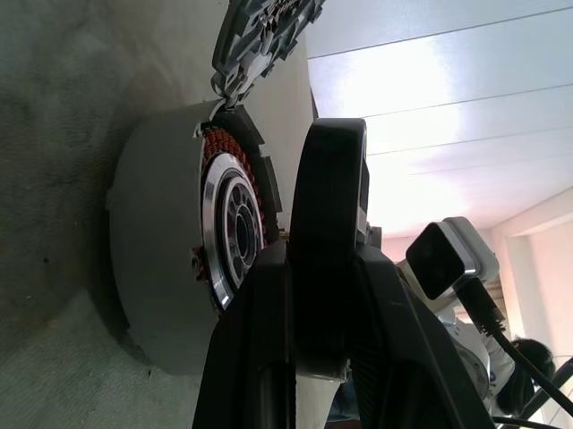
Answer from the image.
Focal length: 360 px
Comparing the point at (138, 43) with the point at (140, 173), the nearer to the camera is the point at (140, 173).
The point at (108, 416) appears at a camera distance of 9.3 centimetres.
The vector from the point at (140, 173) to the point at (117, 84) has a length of 3.4 centimetres.
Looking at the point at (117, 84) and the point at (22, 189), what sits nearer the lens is the point at (22, 189).
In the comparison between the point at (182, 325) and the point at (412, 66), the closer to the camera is the point at (182, 325).
